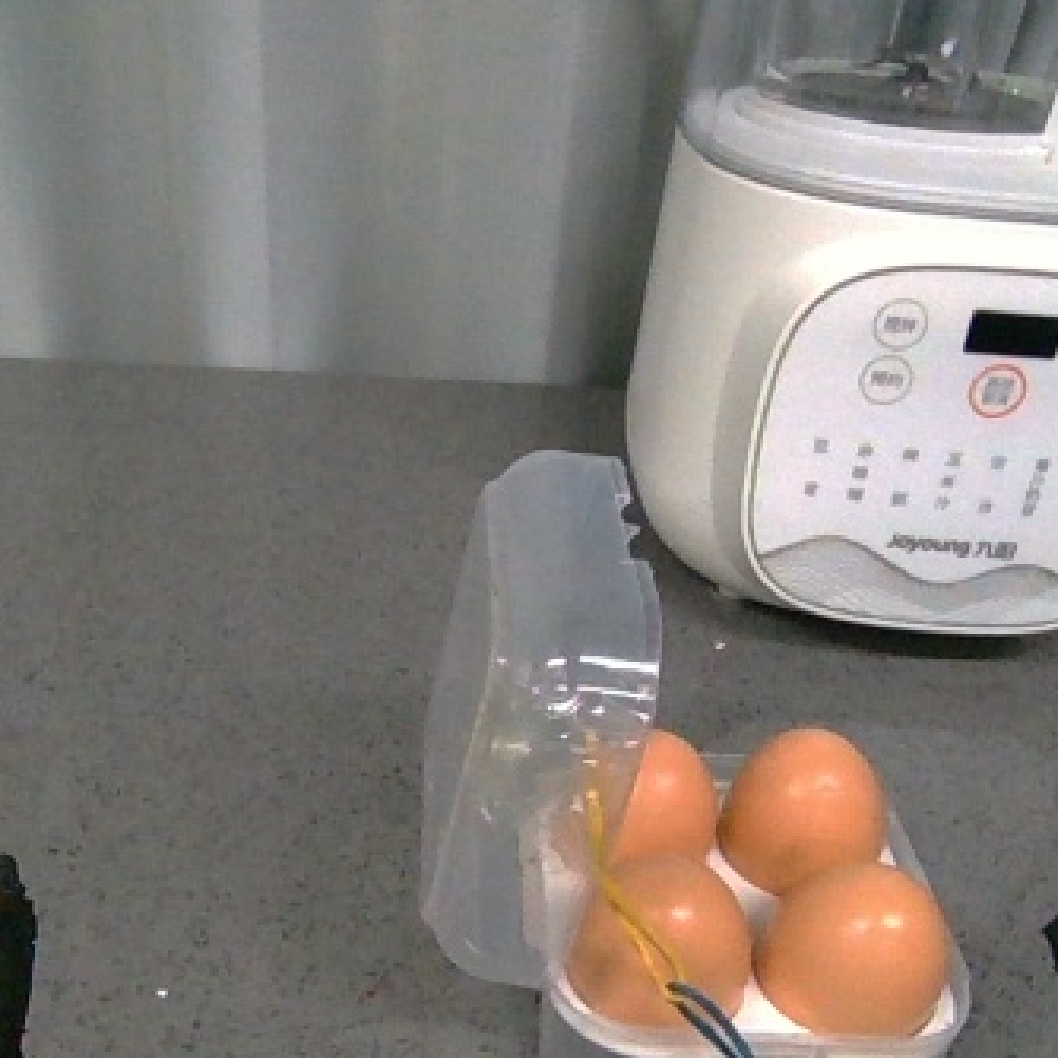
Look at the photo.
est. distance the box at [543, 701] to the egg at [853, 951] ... 100 mm
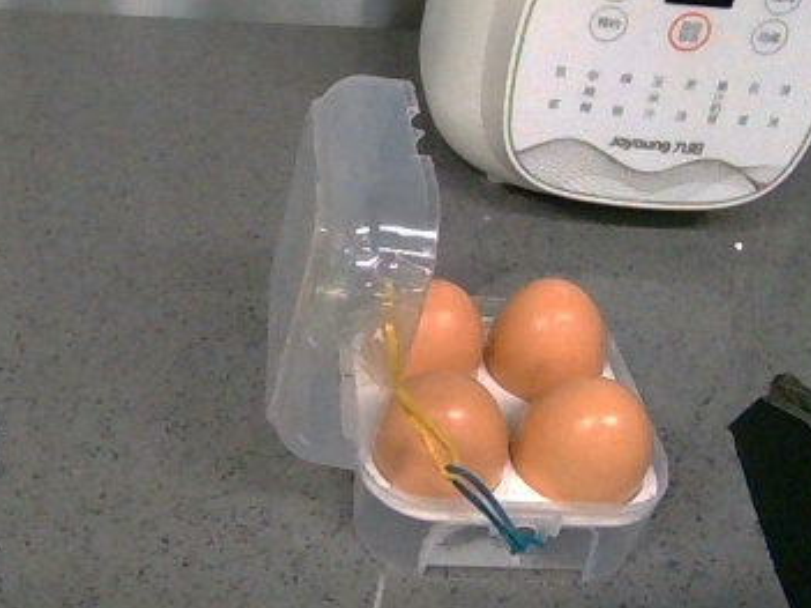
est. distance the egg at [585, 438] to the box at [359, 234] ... 105 mm
